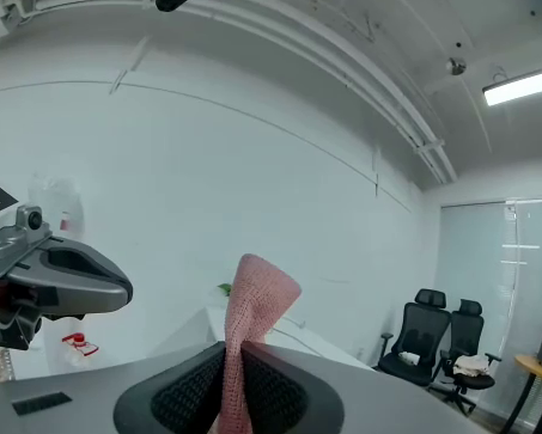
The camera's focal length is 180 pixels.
Please tell me the depth of point x=303, y=201 as seen from the camera. Tell me briefly.
=> The range from the camera to point x=303, y=201 is 1.440 m.
What is the Euclidean distance between point x=97, y=202 and point x=208, y=329? Tell me briefly.
=> Going straight from point x=97, y=202 to point x=208, y=329 covers 0.999 m.
closer one? point x=208, y=329 / point x=364, y=150
Tell me briefly.
=> Between point x=208, y=329 and point x=364, y=150, the one more in the foreground is point x=208, y=329.
Is it more than 0.57 m from the camera to point x=177, y=334? Yes or no?
=> yes
